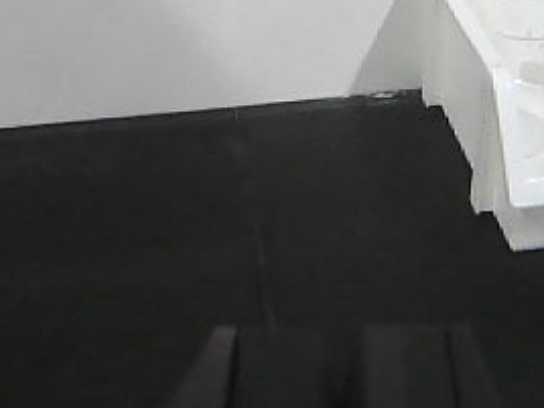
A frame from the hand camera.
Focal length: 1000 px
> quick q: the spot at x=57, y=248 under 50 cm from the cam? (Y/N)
N
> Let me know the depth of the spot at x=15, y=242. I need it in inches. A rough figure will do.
25
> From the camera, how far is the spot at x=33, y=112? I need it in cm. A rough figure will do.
75
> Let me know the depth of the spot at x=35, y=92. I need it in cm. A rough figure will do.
74
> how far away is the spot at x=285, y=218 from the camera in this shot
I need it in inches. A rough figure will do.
25
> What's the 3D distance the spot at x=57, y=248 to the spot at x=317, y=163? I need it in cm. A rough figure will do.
18
